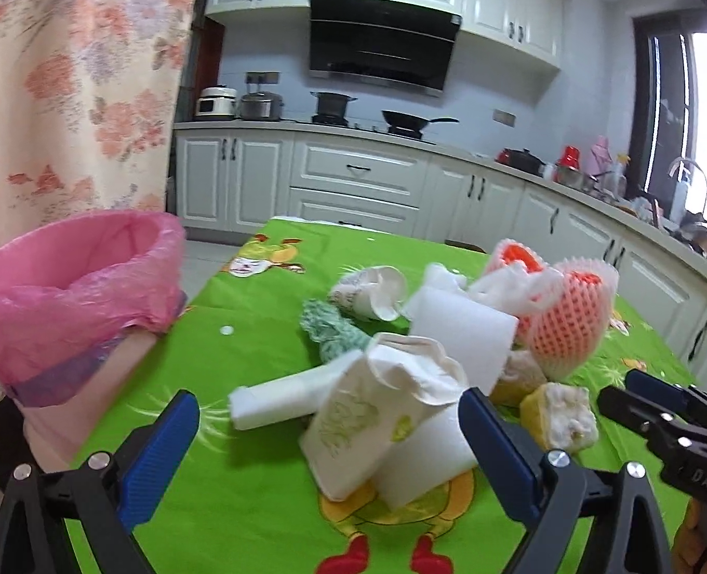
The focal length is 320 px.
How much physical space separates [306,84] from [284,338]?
7.278ft

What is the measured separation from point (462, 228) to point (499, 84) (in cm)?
120.2

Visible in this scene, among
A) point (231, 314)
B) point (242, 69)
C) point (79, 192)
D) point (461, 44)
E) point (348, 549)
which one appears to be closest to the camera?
point (348, 549)

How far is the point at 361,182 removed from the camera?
169.7 cm

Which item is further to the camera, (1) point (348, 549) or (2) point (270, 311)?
(2) point (270, 311)

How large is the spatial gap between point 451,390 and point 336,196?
67.04 inches

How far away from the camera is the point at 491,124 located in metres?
1.943

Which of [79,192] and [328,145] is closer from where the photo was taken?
[79,192]

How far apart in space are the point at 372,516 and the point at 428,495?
0.038 meters

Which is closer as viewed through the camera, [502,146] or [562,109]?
[562,109]

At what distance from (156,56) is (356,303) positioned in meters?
0.652

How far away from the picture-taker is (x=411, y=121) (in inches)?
67.73

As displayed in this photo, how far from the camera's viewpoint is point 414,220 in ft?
5.798

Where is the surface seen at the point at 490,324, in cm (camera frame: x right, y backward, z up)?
(8.5, -18.5, -2.2)

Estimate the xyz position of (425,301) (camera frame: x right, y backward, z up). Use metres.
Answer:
(0.043, -0.190, -0.008)

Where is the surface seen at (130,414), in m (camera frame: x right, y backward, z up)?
(-0.152, -0.167, -0.086)

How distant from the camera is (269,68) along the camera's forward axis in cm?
186.6

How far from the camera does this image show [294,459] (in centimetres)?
17.0

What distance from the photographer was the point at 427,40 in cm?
151.1

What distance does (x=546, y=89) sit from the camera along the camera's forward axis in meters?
1.635

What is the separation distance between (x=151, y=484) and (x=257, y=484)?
0.106 metres

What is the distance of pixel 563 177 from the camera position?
119.7cm

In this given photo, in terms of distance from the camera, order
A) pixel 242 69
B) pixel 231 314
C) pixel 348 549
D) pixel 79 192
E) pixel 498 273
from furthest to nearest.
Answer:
1. pixel 242 69
2. pixel 79 192
3. pixel 231 314
4. pixel 498 273
5. pixel 348 549
